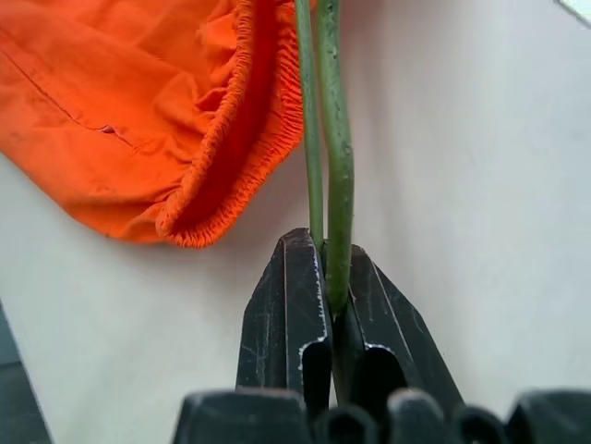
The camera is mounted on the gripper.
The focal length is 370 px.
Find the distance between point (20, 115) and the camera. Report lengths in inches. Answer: 7
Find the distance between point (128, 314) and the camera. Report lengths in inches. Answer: 7
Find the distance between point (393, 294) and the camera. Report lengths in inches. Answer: 3
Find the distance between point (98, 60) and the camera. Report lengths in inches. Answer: 7
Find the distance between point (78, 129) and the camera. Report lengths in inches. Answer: 7
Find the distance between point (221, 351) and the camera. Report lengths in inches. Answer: 6
